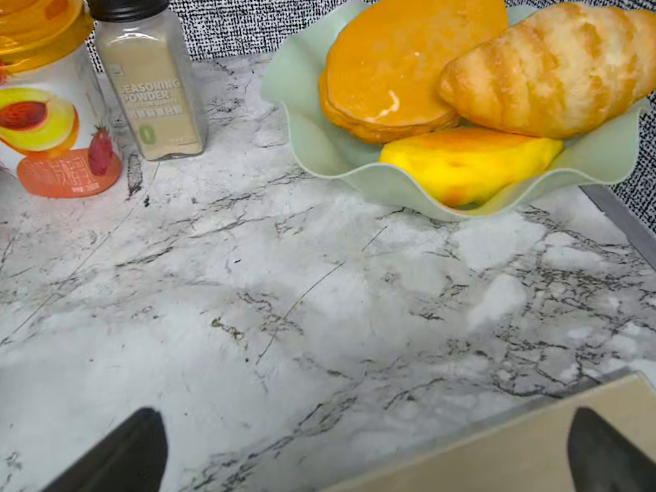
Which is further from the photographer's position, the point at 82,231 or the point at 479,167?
the point at 82,231

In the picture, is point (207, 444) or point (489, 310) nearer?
point (207, 444)

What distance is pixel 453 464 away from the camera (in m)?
0.172

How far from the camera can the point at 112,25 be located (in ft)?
0.788

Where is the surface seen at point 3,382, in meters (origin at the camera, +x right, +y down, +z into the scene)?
(-0.148, 0.057, 0.214)

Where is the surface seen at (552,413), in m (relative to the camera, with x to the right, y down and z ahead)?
(0.098, 0.067, 0.179)

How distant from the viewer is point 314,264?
0.243m

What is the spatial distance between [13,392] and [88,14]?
0.612ft

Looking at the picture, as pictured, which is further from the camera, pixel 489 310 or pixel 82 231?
pixel 82 231

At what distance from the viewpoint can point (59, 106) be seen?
240 millimetres

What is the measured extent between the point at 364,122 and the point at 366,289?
0.097 metres

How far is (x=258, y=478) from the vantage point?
0.177 metres

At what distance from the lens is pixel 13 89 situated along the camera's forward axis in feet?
0.735

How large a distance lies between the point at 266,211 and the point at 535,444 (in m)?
0.189

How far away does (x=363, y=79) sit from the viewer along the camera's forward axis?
0.841 feet

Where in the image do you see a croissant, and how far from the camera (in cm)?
(559, 64), 20.4 cm

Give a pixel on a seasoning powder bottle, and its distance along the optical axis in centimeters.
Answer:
(148, 70), 25.9 centimeters

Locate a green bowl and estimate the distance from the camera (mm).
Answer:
(598, 161), 202 mm

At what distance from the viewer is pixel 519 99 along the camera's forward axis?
0.217 meters

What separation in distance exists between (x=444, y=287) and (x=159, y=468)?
16.1cm
